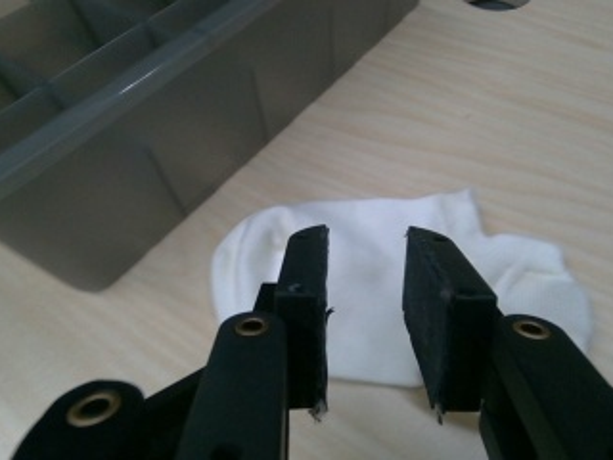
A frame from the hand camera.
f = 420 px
(1) Compute the depth of pixel x=192, y=225 in camera coordinates.
Solution: Around 20.2 centimeters
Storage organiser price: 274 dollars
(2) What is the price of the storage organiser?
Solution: 274 dollars
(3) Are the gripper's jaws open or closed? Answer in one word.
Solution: Open
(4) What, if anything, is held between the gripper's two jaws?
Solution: Nothing is gripped
(5) Give me the direct distance from the sock located at x=533, y=278 to pixel x=393, y=428.
Solution: Around 8.3 centimeters
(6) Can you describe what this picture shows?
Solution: A black two-jawed gripper is positioned over a white sock on a light wood-grain surface, beside a grey plastic container with compartments.
(7) Which is the far one, the sock located at x=533, y=278 or the bin located at x=112, y=87?
Solution: The sock
